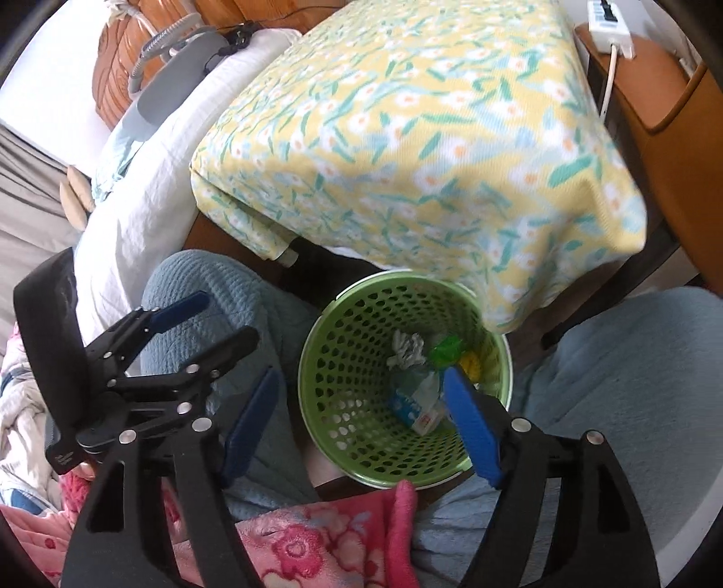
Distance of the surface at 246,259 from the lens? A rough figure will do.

About 40 cm.

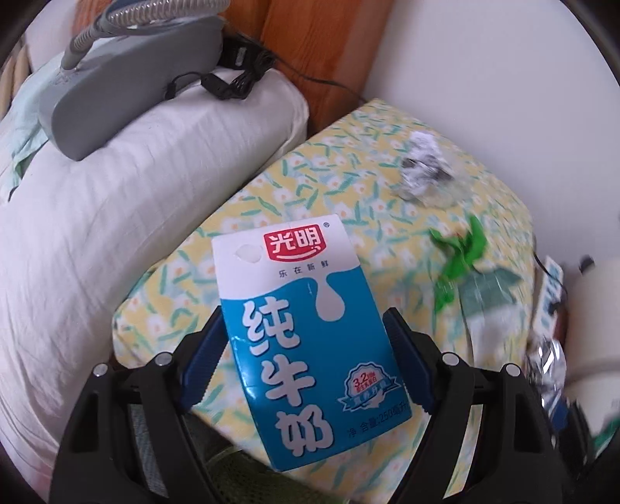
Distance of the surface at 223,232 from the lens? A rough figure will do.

About 20 cm.

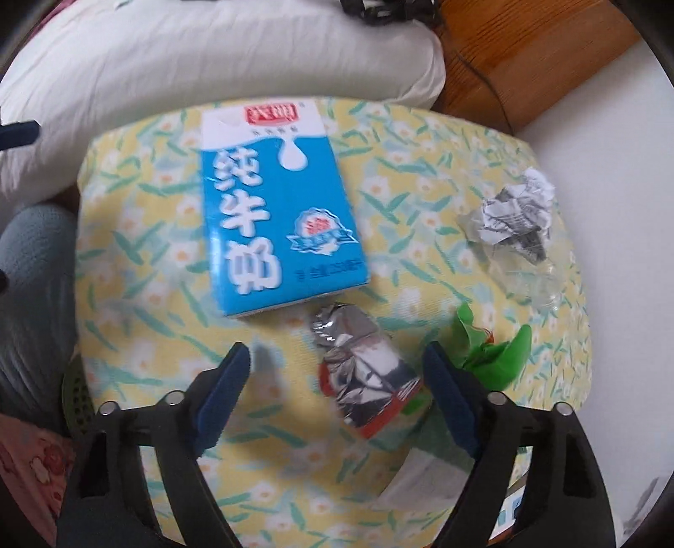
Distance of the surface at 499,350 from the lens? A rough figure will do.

About 12 cm.

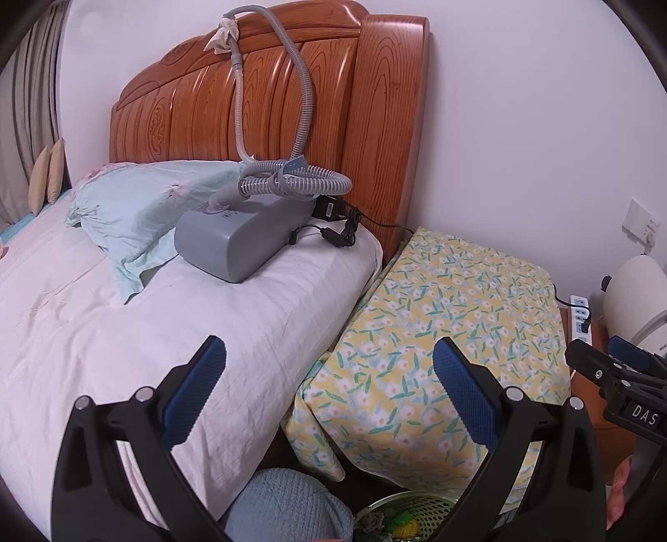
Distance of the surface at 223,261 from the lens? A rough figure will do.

About 32 cm.

